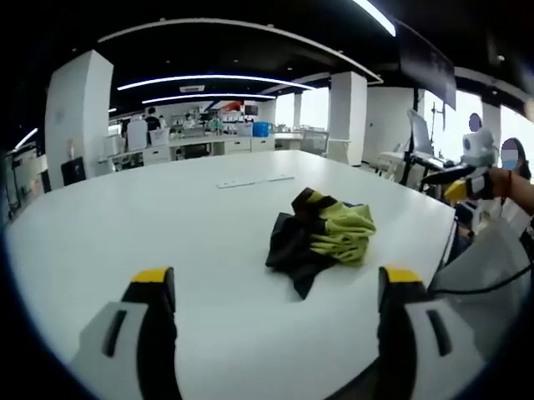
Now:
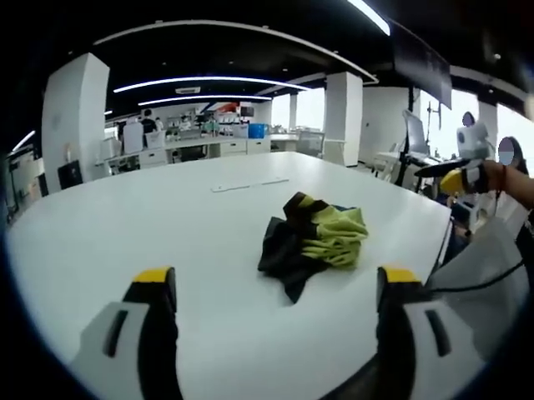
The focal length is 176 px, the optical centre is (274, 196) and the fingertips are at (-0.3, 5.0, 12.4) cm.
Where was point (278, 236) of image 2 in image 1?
[286, 231]
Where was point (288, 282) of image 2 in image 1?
[297, 277]
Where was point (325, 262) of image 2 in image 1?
[333, 258]
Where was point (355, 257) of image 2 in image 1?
[362, 253]
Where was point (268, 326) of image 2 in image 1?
[275, 322]
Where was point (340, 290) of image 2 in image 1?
[346, 286]
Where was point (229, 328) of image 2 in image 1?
[235, 324]
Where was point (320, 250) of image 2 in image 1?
[329, 246]
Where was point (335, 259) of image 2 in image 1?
[343, 255]
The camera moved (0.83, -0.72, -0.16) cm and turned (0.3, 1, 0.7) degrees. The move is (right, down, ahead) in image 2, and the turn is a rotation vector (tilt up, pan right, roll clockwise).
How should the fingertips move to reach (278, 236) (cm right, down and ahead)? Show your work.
Match in image 1: (286, 231)
Lens distortion: small
Corrected for the turn = (286, 231) rotated by (-0.3, -1, -0.7) degrees = (283, 232)
Disparity in x = 283 - 278 = 5 px, too small to triangulate
Estimated depth ≈ 27.3 cm
Right of the camera ≈ 0.6 cm
Down from the camera ≈ 6.4 cm
Offset = (right, down, depth) - fingertips = (0.6, 6.4, 27.3) - (-0.3, 5.0, 12.4) = (0.9, 1.4, 14.9) cm
Would closing now pinch that exact spot? no
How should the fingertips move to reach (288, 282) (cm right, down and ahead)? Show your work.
Match in image 1: (297, 277)
Lens distortion: small
Corrected for the turn = (297, 277) rotated by (-0.3, -1, -0.7) degrees = (295, 278)
Disparity in x = 295 - 288 = 7 px, too small to triangulate
Estimated depth ≈ 21.7 cm
Right of the camera ≈ 1.9 cm
Down from the camera ≈ 11.7 cm
Offset = (right, down, depth) - fingertips = (1.9, 11.7, 21.7) - (-0.3, 5.0, 12.4) = (2.2, 6.7, 9.3) cm
Would closing now pinch that exact spot? no
